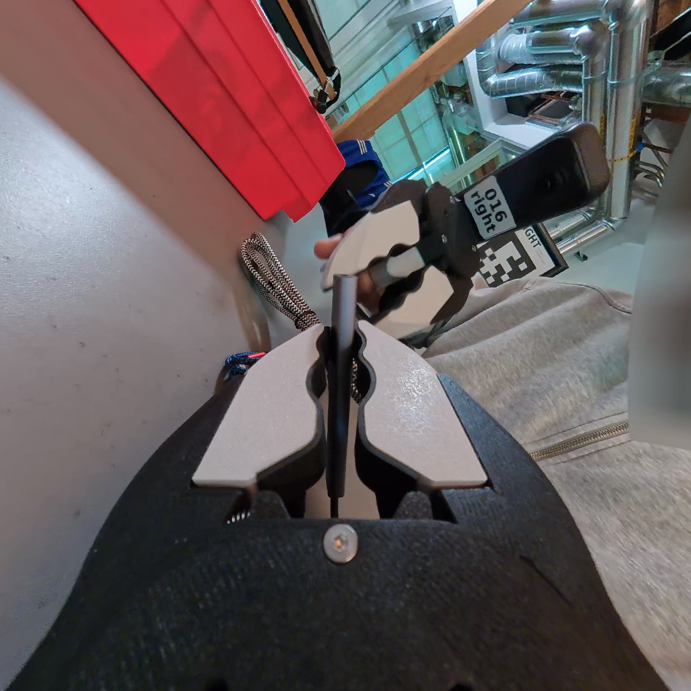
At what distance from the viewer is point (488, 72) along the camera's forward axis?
3.18 metres

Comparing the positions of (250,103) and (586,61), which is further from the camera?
(586,61)

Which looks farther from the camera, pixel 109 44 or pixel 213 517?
pixel 109 44

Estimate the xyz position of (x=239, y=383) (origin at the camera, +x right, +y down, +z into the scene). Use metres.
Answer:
(-0.033, 0.012, 0.090)

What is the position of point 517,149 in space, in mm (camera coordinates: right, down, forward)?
(1929, -2195, 3247)

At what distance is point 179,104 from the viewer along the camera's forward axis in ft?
0.79

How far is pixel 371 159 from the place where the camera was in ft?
7.81

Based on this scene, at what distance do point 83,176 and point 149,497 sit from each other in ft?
0.53

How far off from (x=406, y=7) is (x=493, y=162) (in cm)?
293.7

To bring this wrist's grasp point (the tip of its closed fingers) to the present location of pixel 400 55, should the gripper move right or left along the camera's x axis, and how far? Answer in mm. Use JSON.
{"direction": "right", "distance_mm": 881}

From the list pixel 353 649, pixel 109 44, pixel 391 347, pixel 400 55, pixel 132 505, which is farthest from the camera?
pixel 400 55

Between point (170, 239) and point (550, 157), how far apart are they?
22.6cm

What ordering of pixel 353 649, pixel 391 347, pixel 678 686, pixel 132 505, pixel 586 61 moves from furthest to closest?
pixel 586 61 > pixel 678 686 > pixel 391 347 > pixel 132 505 > pixel 353 649

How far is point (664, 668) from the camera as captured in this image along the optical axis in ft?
0.56

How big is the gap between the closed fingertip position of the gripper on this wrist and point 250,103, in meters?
0.23

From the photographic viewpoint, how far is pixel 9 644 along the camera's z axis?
63 mm

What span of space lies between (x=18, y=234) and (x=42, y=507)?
94 mm

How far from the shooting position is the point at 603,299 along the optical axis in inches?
12.76

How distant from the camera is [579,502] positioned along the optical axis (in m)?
0.23

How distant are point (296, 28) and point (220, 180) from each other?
1471 millimetres

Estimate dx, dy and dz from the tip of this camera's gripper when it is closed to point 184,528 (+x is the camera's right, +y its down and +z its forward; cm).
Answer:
(-2.9, 4.5, -8.8)

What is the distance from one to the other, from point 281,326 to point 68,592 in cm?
18.1

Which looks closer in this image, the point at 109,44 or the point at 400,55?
the point at 109,44

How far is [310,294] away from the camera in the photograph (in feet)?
1.08

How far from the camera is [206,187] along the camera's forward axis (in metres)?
0.24

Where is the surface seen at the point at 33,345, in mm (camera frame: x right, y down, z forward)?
(-99, 0, 92)

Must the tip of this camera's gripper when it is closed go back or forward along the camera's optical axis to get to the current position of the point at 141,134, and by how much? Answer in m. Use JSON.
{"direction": "forward", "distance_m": 0.054}
